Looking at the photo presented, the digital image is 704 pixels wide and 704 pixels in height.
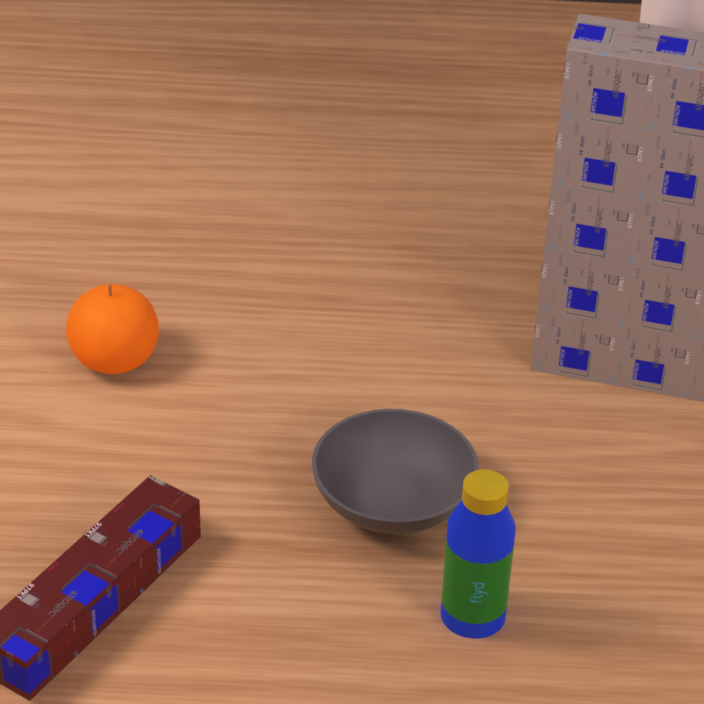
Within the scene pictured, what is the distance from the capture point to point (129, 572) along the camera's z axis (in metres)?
1.319

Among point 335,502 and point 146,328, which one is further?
point 146,328

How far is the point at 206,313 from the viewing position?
5.236 feet

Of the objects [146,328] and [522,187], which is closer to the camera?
[146,328]

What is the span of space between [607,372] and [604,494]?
0.130 meters

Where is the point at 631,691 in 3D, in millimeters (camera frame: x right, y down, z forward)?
(189, 229, 1291)

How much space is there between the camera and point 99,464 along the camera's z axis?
4.756ft

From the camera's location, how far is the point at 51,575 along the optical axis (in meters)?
1.305

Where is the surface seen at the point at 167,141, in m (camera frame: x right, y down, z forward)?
(-0.173, -0.197, 1.796)

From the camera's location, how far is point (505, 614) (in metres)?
1.329

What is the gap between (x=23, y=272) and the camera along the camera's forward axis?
5.358ft

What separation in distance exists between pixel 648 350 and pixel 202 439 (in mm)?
357

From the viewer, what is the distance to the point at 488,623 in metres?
1.316

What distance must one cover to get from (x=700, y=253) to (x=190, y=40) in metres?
0.702

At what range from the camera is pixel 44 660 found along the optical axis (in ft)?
4.150

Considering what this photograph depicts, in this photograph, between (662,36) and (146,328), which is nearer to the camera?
(662,36)

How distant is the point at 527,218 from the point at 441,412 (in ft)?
0.923
